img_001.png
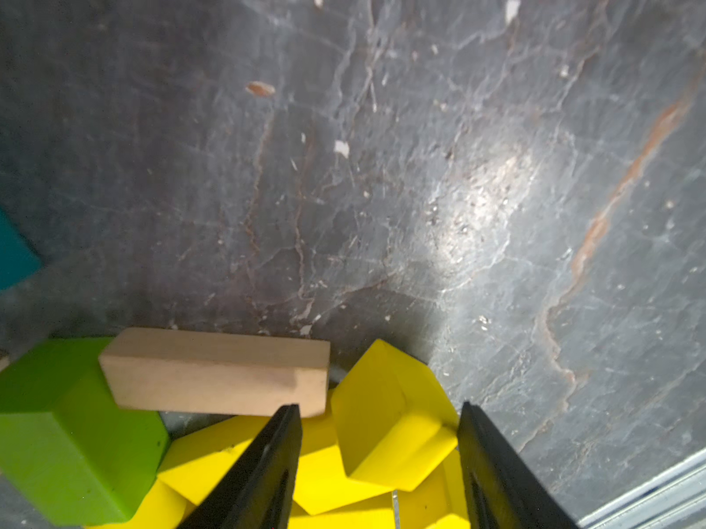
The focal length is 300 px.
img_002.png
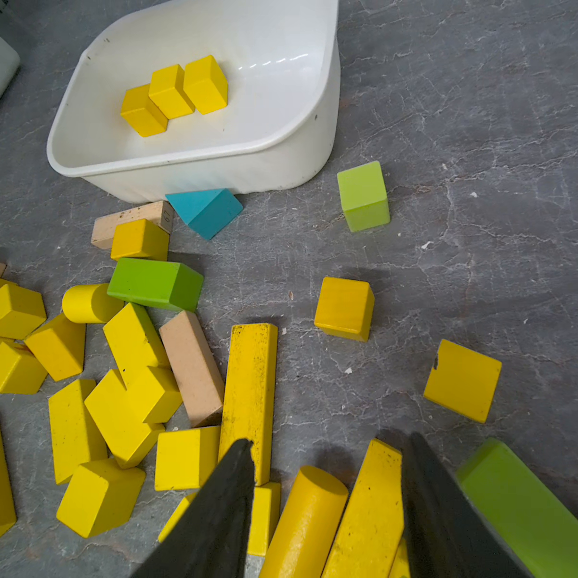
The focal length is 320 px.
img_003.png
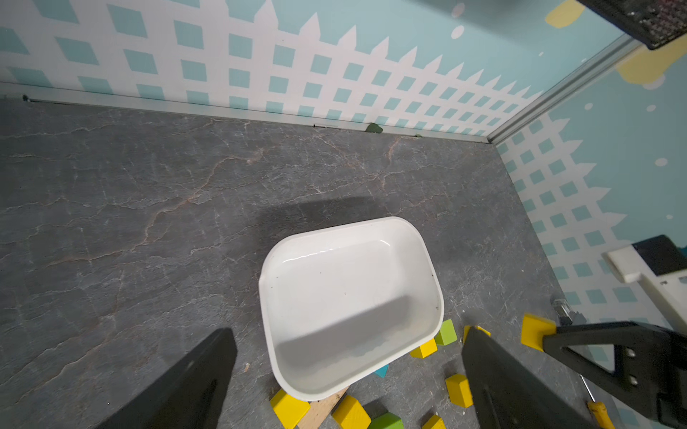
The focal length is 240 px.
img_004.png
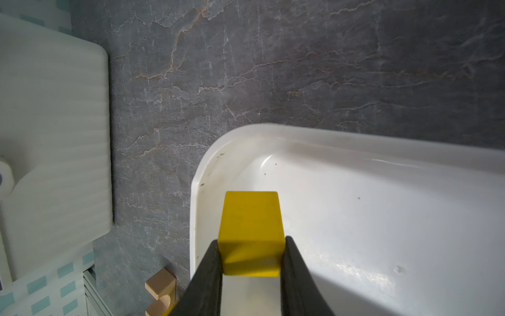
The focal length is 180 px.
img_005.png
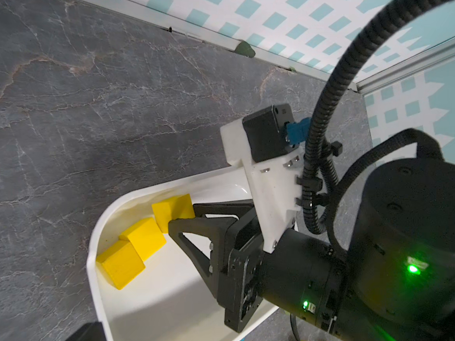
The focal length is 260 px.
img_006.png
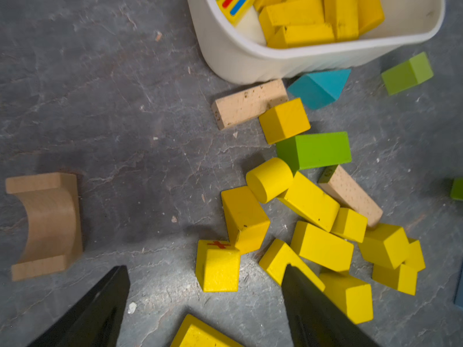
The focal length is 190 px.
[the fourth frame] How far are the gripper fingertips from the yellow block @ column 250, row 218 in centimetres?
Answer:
2.0
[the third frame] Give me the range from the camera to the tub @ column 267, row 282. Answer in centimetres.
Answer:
27.1
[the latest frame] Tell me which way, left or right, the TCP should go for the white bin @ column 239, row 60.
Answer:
right
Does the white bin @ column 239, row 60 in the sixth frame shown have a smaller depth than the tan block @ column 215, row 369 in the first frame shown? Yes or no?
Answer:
No.
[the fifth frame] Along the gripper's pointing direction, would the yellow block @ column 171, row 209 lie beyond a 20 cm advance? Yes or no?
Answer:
No.
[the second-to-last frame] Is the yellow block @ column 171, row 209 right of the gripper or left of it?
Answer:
left
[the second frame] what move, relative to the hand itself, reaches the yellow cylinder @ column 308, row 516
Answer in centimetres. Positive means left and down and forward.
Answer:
0.9, 9.1, 3.7
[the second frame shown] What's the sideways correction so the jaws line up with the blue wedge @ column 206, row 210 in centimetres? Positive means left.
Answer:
9.3
